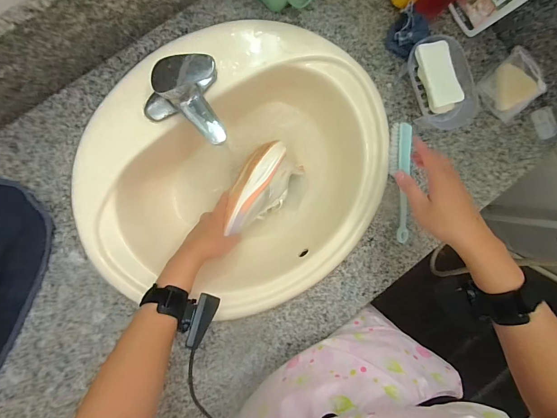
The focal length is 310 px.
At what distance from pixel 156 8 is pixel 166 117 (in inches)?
6.26

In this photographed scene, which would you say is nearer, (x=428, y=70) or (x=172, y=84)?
(x=172, y=84)

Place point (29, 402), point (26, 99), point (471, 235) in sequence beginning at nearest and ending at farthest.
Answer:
point (471, 235) → point (26, 99) → point (29, 402)

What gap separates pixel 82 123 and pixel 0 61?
0.416 ft

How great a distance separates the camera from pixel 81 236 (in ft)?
1.631

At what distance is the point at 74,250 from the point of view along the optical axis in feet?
1.668

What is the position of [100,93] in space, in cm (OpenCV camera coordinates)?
(-28.1, -18.4, 49.6)

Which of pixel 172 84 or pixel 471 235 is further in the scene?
pixel 172 84

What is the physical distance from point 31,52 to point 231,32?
273mm

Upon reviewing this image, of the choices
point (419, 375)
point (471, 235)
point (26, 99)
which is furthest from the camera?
point (26, 99)

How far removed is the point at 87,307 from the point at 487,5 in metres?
0.802

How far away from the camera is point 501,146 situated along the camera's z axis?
21.76 inches

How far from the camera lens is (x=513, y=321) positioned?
0.325 m

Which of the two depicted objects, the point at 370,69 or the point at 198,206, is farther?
the point at 198,206

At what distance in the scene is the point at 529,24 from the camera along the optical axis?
47.9cm

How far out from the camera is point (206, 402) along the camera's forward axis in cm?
54.5

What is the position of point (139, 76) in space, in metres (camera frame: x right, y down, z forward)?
(-0.215, -0.208, 0.486)

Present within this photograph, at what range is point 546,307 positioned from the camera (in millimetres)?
323

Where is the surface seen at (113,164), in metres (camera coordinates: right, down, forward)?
(-0.255, -0.071, 0.493)

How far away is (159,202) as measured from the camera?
1.889 feet

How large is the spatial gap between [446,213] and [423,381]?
215mm

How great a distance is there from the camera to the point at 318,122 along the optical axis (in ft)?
1.902

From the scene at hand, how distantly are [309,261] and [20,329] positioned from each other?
0.465 metres
